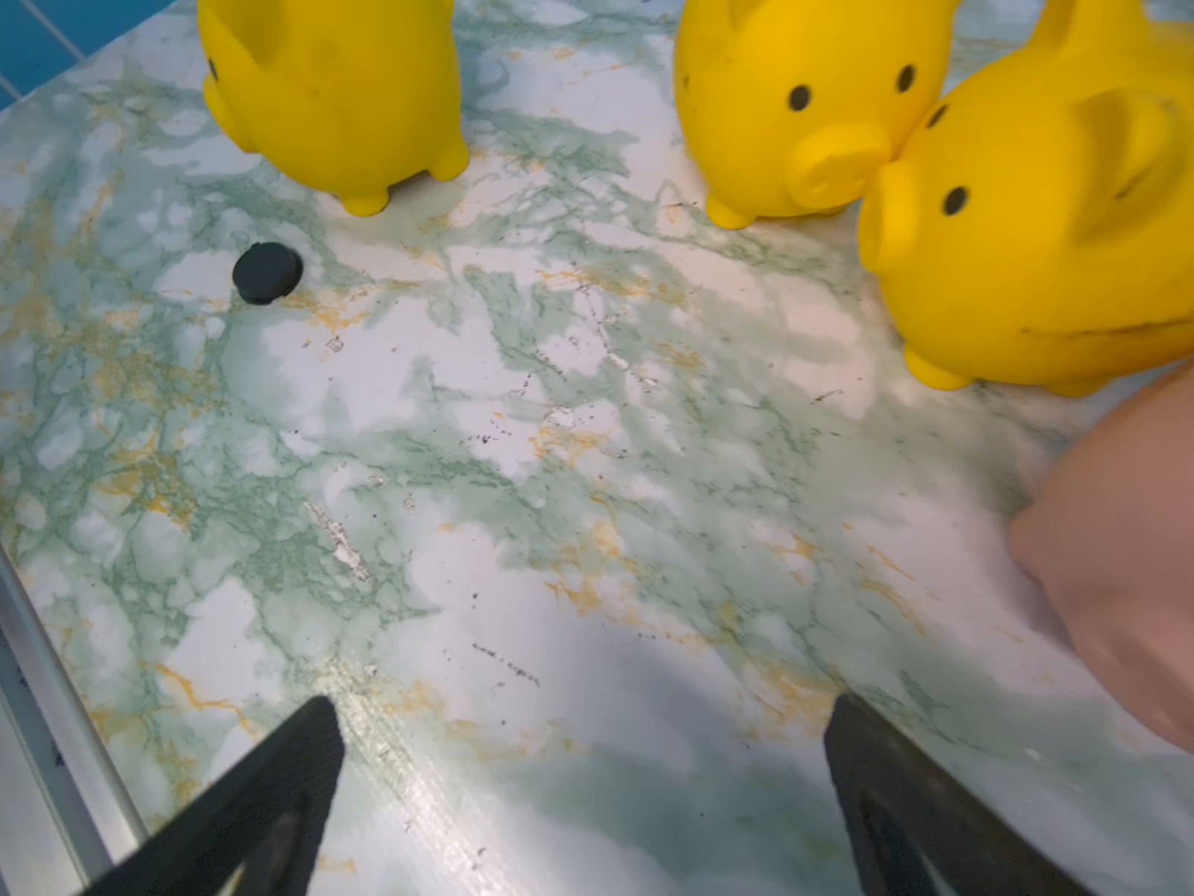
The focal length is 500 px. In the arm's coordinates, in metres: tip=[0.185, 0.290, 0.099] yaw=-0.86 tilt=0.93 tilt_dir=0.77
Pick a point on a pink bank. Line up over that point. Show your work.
Pink bank: pixel (1161, 558)
Spot straight below the gripper: (592, 715)
Error right in the image ≈ 0.137 m
Error up in the image ≈ 0.031 m
Image right, in the arm's axes = (cos(yaw), sin(yaw)) = (cos(-0.86), sin(-0.86)) = (0.652, -0.758)
Image up, in the arm's axes = (-sin(yaw), cos(yaw)) = (0.758, 0.652)
Move = error right × image right + error up × image up = 0.137 × (0.652, -0.758) + 0.031 × (0.758, 0.652) = (0.113, -0.084) m
Target = tip + move = (0.185, 0.290) + (0.113, -0.084) = (0.298, 0.206) m
Length of the move = √(0.113² + (-0.084)²) = 0.141 m
Lined up to begin with (within 0.02 m)? 0.141 ≥ 0.02, so no
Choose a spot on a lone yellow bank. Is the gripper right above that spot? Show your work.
Lone yellow bank: pixel (330, 86)
Spot straight below the gripper: (592, 715)
Error right in the image ≈ -0.108 m
Error up in the image ≈ 0.227 m
Image right, in the arm's axes = (cos(yaw), sin(yaw)) = (cos(-0.86), sin(-0.86)) = (0.652, -0.758)
Image up, in the arm's axes = (-sin(yaw), cos(yaw)) = (0.758, 0.652)
Move = error right × image right + error up × image up = -0.108 × (0.652, -0.758) + 0.227 × (0.758, 0.652) = (0.102, 0.230) m
Target = tip + move = (0.185, 0.290) + (0.102, 0.230) = (0.287, 0.520) m
Length of the move = √(0.102² + 0.230²) = 0.252 m
Lined up (within 0.02 m)? 0.252 ≥ 0.02, so no
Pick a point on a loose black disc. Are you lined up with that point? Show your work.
Loose black disc: pixel (265, 272)
Spot straight below the gripper: (592, 715)
Error right in the image ≈ -0.169 m
Error up in the image ≈ 0.192 m
Image right, in the arm's axes = (cos(yaw), sin(yaw)) = (cos(-0.86), sin(-0.86)) = (0.652, -0.758)
Image up, in the arm's axes = (-sin(yaw), cos(yaw)) = (0.758, 0.652)
Move = error right × image right + error up × image up = -0.169 × (0.652, -0.758) + 0.192 × (0.758, 0.652) = (0.035, 0.253) m
Target = tip + move = (0.185, 0.290) + (0.035, 0.253) = (0.220, 0.543) m
Length of the move = √(0.035² + 0.253²) = 0.255 m
Lined up (within 0.02 m)? 0.255 ≥ 0.02, so no
